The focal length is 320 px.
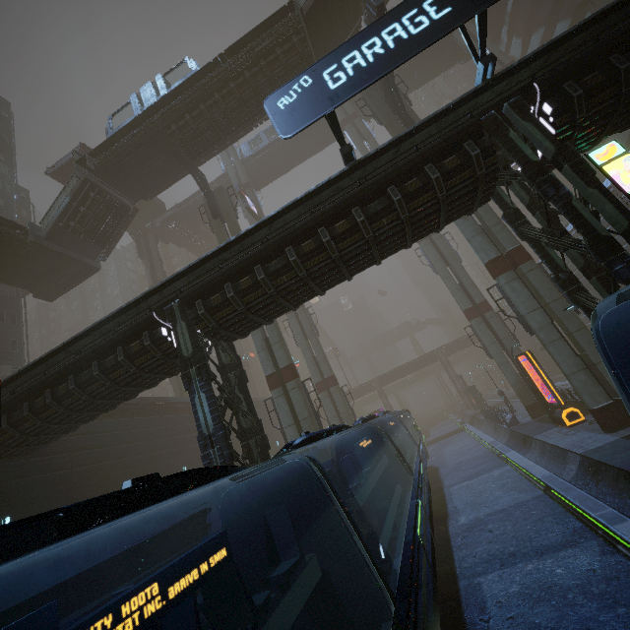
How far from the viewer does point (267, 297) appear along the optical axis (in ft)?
39.1

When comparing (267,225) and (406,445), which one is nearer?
(267,225)

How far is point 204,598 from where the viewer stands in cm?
330

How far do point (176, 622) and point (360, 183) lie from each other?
11150mm

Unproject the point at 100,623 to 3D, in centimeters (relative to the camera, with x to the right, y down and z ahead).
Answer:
(-122, 176, 180)

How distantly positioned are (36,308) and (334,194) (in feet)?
319

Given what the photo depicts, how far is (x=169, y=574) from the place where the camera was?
2289mm

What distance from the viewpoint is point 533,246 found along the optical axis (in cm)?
1158

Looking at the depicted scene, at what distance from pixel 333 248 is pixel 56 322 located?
8863 centimetres

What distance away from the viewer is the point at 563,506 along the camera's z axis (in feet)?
41.0

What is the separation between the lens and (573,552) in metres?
9.80

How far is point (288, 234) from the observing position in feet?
36.7

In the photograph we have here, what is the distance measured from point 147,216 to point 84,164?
19572 millimetres

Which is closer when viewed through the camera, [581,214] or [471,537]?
[581,214]

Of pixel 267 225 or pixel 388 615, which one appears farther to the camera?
pixel 267 225

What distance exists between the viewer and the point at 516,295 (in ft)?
57.5

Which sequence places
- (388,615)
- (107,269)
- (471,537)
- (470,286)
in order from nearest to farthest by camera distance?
(388,615)
(471,537)
(470,286)
(107,269)

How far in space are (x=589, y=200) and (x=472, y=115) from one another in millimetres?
4334

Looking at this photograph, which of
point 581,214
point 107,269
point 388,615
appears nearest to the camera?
point 388,615

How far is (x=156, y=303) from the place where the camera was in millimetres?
12641

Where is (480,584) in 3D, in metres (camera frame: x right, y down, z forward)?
(5.41, 8.77, 10.27)

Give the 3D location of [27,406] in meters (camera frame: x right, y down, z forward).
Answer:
(-12.34, 3.90, 13.50)

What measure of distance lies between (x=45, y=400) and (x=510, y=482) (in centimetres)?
2356
